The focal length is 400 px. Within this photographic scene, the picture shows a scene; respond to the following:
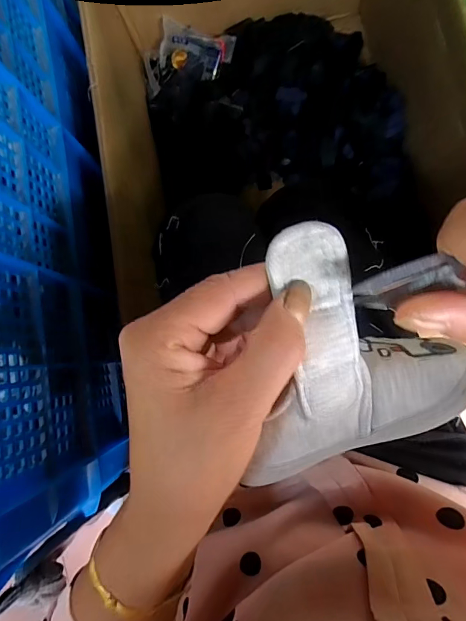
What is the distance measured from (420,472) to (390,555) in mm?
102

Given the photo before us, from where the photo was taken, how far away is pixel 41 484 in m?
0.354

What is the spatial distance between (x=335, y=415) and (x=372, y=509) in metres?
0.173

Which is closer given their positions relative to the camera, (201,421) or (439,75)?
(201,421)

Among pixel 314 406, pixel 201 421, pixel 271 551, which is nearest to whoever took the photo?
pixel 201 421

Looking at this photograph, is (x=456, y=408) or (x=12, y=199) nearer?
(x=456, y=408)

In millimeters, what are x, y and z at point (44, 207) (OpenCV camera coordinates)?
(-206, -113, 443)

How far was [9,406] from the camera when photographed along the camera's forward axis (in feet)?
1.098

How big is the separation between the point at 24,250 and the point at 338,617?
0.389 m

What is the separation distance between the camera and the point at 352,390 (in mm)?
194

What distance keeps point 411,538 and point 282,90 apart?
30.36 inches

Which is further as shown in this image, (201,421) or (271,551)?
(271,551)

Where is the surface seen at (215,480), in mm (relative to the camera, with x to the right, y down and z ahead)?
(-7, 66, 157)

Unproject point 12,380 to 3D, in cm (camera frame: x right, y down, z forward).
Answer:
(-18.7, 6.0, 34.4)

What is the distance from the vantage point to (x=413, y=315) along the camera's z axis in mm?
146

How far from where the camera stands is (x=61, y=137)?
1.601 feet

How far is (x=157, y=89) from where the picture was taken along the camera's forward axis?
2.636ft

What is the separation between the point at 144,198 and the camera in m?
0.639

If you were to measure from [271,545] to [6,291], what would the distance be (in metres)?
0.307

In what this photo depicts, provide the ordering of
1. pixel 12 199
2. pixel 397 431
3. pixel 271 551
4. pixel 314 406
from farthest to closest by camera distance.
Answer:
pixel 12 199 → pixel 271 551 → pixel 397 431 → pixel 314 406

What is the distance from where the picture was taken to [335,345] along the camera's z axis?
17.9 cm

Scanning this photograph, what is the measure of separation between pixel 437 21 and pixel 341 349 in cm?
60.5

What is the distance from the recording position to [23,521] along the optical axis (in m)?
0.320
